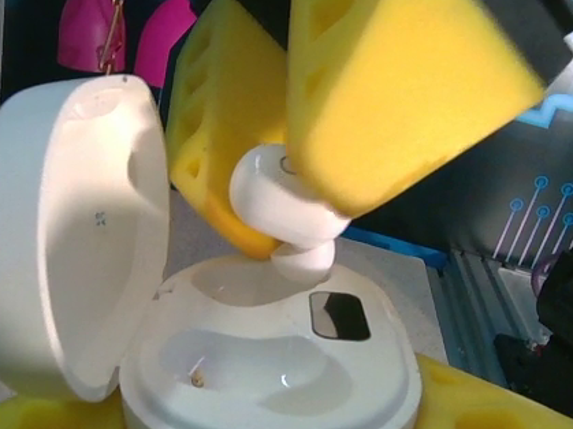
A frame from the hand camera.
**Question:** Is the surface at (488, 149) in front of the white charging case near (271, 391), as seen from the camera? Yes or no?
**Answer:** No.

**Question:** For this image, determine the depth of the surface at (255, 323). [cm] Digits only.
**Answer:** 7.7

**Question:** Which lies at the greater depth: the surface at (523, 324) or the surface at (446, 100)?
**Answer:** surface at (523, 324)

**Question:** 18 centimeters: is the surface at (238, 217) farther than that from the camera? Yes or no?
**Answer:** No.

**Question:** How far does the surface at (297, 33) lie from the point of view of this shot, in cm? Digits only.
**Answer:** 8.6

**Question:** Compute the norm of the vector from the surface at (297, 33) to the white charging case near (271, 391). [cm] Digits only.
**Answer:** 5.5

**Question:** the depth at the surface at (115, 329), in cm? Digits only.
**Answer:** 7.6

